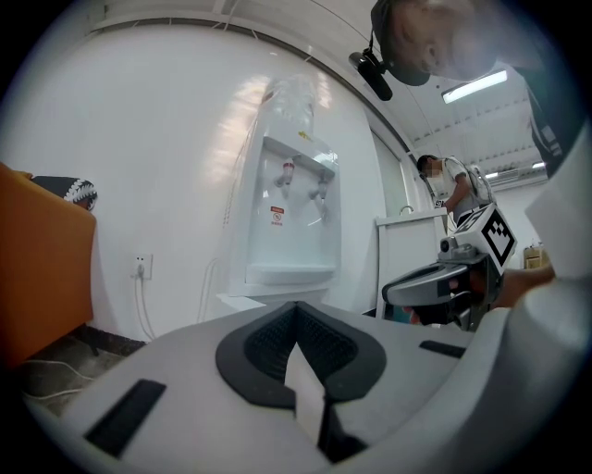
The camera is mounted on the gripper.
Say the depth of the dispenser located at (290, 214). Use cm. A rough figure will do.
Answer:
about 34 cm
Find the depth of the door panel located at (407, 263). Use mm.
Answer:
about 805 mm
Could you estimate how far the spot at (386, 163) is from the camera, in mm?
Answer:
about 1799 mm
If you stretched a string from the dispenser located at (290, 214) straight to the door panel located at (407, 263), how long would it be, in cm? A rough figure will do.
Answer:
about 95 cm
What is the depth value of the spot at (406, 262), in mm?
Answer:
about 811 mm
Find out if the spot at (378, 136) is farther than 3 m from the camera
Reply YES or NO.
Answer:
NO
